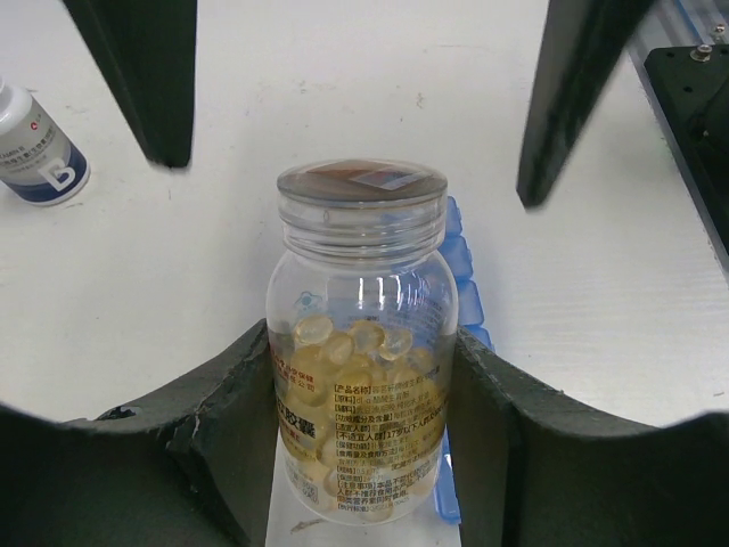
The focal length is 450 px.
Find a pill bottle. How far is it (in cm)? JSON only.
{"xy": [362, 296], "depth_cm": 9.8}
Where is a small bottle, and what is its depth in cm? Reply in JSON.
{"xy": [43, 168], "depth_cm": 28.9}
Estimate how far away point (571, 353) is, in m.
0.239
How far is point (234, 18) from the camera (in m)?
0.410
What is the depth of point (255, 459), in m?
0.104
